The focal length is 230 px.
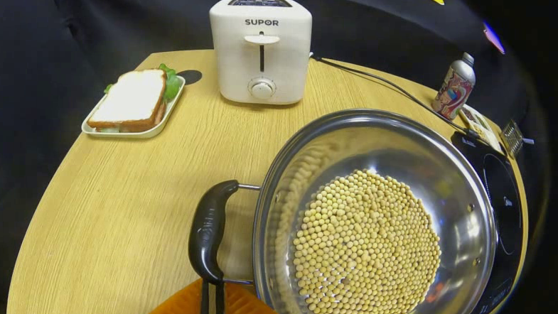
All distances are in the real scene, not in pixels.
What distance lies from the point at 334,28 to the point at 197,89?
1.397 feet

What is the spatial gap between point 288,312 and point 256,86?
244 millimetres

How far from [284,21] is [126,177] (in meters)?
0.24

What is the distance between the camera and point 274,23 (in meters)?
0.20

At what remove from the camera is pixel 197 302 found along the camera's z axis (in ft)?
0.29

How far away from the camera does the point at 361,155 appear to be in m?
0.22

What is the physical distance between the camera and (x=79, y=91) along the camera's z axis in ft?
1.20

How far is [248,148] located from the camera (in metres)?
0.23

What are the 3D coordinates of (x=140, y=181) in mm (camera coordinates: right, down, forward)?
(-131, 24, 185)

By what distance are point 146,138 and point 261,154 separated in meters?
0.13

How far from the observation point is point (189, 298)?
91mm

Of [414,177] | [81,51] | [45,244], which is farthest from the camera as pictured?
[81,51]

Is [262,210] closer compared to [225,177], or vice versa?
[262,210]

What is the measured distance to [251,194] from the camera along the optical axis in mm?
201

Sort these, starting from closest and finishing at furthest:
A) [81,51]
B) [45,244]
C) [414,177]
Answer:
[45,244] → [414,177] → [81,51]

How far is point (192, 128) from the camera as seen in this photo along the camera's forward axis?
0.788 feet

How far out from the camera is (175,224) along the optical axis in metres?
0.17

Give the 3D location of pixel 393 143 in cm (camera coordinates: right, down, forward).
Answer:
(11.7, -1.8, 21.0)

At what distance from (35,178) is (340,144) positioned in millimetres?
572

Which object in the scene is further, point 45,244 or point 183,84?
point 183,84

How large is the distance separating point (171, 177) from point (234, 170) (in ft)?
0.20

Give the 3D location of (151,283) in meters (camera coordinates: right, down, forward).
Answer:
(-0.093, 0.111, 0.128)

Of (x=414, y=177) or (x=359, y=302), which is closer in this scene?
(x=359, y=302)
